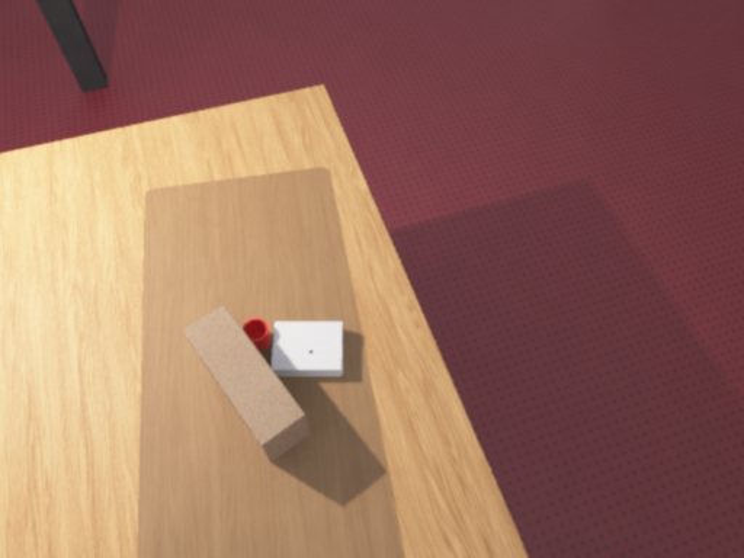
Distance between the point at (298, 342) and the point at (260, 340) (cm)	4.6
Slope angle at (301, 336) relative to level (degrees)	0
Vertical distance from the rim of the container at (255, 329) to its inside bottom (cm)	3.0
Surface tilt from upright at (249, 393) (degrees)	90
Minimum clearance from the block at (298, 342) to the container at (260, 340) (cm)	0.6
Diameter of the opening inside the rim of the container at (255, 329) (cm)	2.8
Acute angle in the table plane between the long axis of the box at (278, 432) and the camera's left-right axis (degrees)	52
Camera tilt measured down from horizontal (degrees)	58
